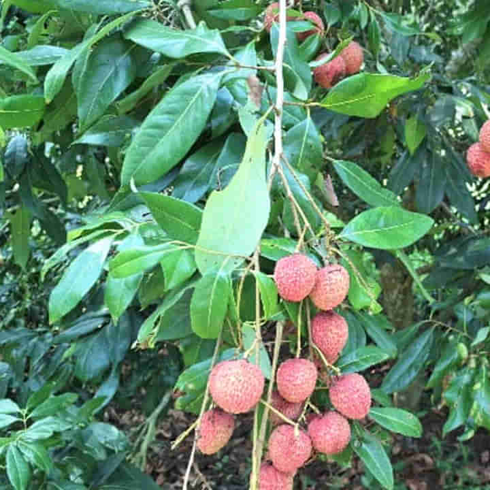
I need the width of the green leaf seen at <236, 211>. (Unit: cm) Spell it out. four centimetres
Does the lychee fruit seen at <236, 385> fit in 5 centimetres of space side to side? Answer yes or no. yes
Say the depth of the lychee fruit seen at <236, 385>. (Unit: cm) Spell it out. sixty centimetres
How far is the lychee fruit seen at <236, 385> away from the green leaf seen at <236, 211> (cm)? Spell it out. eleven centimetres
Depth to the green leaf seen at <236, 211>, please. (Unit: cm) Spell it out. fifty-six centimetres
